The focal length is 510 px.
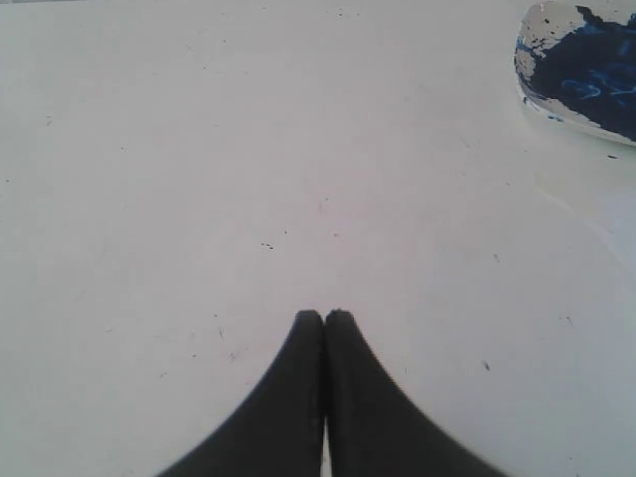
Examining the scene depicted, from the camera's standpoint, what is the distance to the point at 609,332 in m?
0.274

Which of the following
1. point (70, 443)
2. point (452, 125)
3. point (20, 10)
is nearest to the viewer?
point (70, 443)

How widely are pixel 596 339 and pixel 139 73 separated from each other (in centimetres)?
44.1

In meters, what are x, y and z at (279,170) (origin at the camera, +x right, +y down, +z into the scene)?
(-0.029, -0.051, 0.381)

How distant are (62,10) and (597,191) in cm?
61.0

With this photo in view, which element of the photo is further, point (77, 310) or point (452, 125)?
point (452, 125)

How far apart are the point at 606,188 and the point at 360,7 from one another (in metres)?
0.357

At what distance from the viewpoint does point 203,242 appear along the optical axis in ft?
1.079

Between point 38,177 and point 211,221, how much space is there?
0.147 metres

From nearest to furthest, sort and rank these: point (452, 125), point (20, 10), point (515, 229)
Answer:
1. point (515, 229)
2. point (452, 125)
3. point (20, 10)

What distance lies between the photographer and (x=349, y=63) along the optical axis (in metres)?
0.492

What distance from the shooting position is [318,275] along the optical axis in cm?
30.7

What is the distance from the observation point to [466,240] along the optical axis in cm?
32.5

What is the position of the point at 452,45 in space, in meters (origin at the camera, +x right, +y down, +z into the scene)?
(0.137, -0.196, 0.511)

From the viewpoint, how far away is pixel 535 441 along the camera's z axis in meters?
0.234

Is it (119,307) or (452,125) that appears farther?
(452,125)

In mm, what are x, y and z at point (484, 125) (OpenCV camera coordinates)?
(137, -93, 415)

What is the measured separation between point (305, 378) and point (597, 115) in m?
0.408

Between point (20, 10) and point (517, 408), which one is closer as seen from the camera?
point (517, 408)

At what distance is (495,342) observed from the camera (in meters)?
0.271

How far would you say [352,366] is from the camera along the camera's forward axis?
3.58 inches

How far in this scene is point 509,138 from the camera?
0.402 metres
